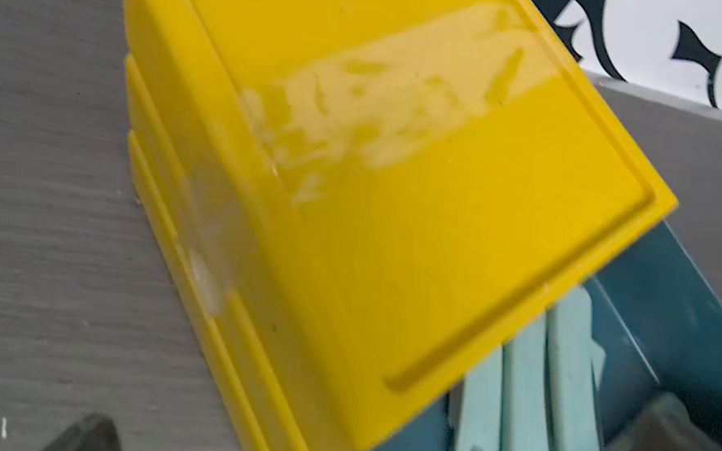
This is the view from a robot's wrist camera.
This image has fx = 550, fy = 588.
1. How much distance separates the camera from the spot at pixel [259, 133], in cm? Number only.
19.5
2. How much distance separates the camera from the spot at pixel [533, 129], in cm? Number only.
24.1
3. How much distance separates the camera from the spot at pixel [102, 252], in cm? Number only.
38.3
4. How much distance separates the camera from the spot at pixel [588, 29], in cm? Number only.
59.5
